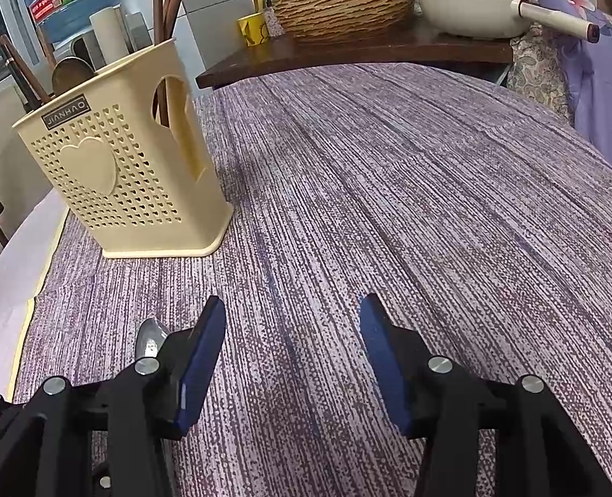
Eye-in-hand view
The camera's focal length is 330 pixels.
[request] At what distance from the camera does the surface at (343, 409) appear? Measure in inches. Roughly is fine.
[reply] 6 in
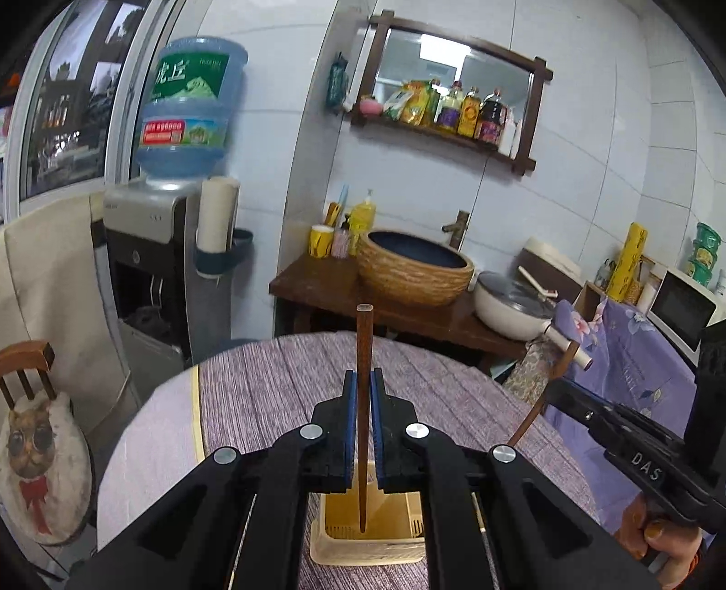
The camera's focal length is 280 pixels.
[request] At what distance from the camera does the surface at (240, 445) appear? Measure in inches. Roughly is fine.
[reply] 12 in
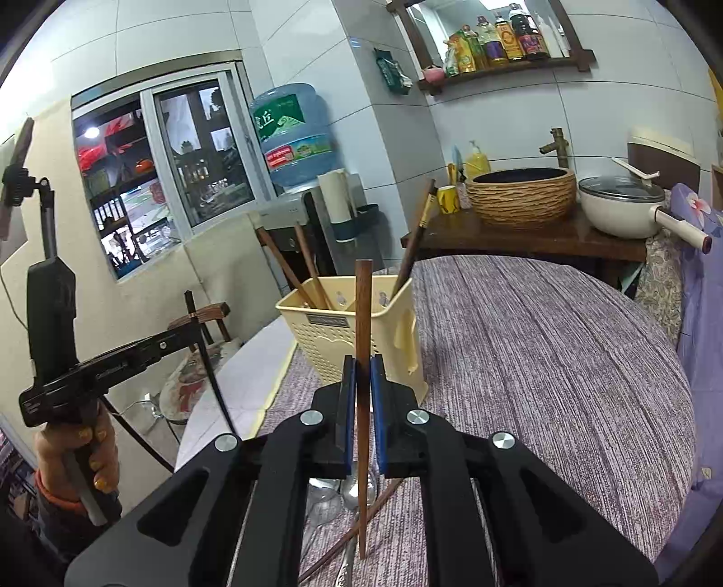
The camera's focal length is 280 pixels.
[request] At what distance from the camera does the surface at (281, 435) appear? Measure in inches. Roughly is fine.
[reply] 3 in
